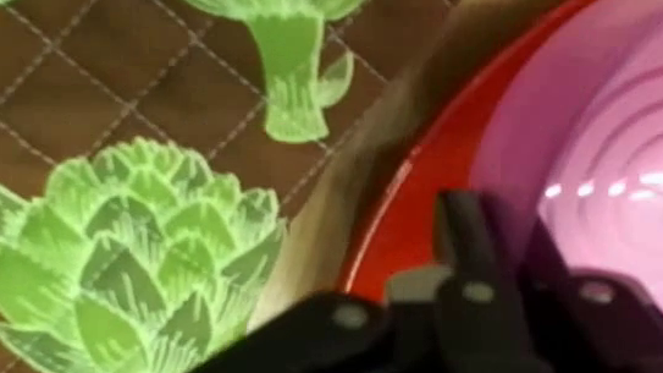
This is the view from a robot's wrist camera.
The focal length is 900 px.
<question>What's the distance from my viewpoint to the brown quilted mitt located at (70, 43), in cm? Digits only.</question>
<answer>19.1</answer>
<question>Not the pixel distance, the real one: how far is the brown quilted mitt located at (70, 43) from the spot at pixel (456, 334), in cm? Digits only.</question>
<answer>11.6</answer>
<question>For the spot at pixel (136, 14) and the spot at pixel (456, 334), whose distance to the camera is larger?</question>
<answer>spot at pixel (136, 14)</answer>
